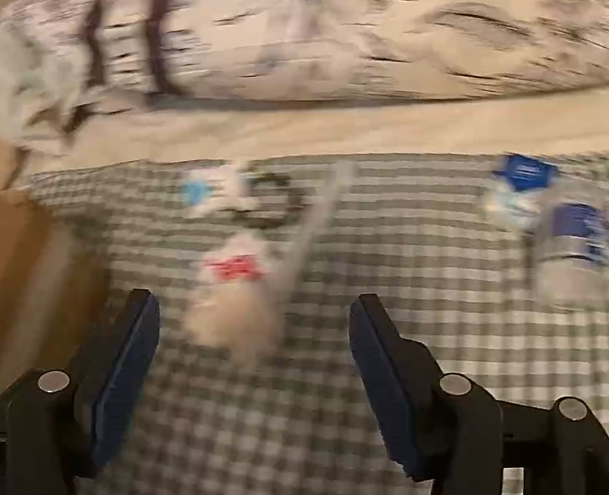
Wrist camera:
Could you check which is nearer to the camera, point x=14, y=322 or point x=360, y=177? Answer: Point x=14, y=322 is the nearer one.
For this image, determine the depth of point x=12, y=178. Answer: I'd estimate 0.562 m.
Is point x=314, y=383 less than 0.6 m away from where the picture was taken? Answer: yes
Point x=239, y=141 is how far from the camera? Answer: About 0.504 m from the camera.
Estimate the camera's range to point x=373, y=199. Answer: Approximately 0.397 m.
